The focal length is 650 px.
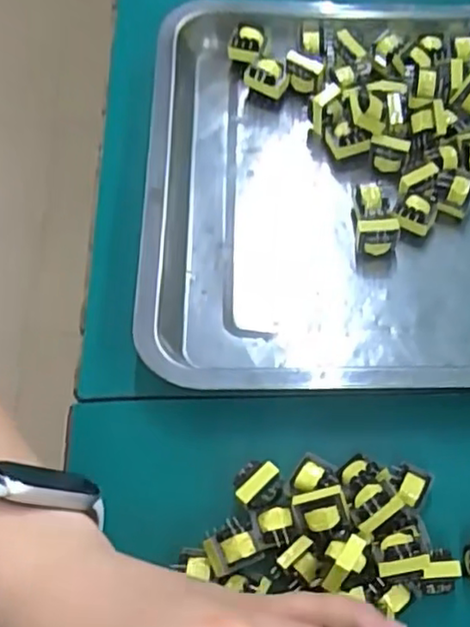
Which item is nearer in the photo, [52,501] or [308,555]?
[52,501]

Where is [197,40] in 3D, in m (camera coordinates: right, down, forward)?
(-0.019, -0.172, 0.499)

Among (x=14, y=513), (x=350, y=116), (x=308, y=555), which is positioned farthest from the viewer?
(x=350, y=116)

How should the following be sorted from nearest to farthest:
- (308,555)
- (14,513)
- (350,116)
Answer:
(14,513) < (308,555) < (350,116)

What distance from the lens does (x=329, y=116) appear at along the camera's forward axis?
0.450 metres

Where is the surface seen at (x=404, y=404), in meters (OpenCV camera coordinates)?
(0.091, 0.048, 0.339)

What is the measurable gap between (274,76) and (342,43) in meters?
0.054

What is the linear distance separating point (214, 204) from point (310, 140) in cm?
8.8

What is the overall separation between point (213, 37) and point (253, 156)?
0.299 ft

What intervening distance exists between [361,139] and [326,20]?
0.104m

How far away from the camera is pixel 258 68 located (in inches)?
18.58

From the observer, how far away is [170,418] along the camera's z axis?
37.0 cm

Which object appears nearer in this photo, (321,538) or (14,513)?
(14,513)

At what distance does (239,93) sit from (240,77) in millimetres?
10

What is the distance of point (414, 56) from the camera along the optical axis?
44.9cm

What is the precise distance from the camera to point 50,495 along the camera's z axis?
0.265 meters

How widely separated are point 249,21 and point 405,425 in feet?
0.983

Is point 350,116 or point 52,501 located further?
point 350,116

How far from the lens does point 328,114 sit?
1.473ft

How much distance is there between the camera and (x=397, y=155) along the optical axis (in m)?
0.434

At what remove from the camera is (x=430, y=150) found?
42.4cm

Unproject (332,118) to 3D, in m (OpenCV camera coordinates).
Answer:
(0.066, -0.119, 0.450)

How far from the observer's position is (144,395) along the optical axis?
0.376 metres
